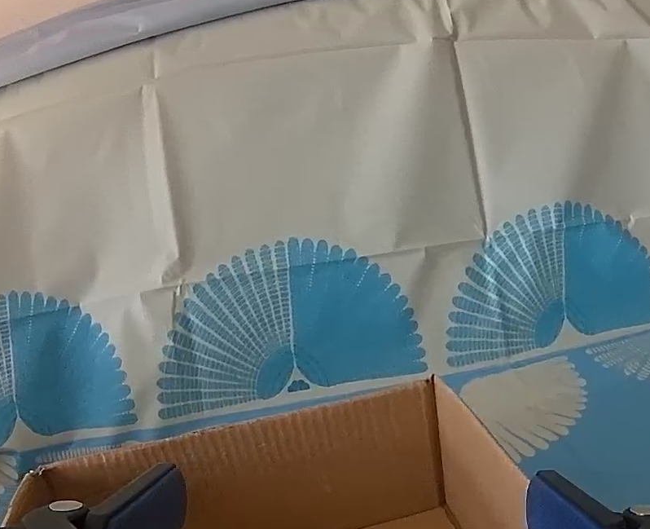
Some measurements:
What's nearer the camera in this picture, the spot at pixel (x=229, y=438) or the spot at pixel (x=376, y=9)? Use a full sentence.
Of the spot at pixel (x=229, y=438) and the spot at pixel (x=376, y=9), nearest the camera position is the spot at pixel (x=229, y=438).
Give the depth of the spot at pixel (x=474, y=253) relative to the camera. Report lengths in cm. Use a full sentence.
The spot at pixel (x=474, y=253) is at a depth of 62.4 cm.
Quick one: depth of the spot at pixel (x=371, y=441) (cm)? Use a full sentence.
The distance from the camera to the spot at pixel (x=371, y=441) is 37.4 cm.
